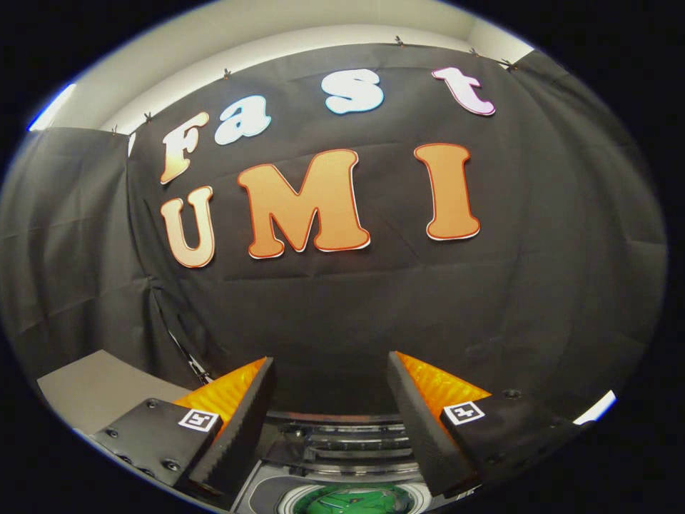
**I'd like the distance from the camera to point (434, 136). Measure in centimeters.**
About 59.8 centimeters

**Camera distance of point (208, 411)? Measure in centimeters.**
About 6.9 centimeters

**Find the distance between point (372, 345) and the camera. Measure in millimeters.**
About 666 millimeters

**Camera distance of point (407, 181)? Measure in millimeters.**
About 619 millimeters

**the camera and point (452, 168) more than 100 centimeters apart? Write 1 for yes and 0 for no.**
0

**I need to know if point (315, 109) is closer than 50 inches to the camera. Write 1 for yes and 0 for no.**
1

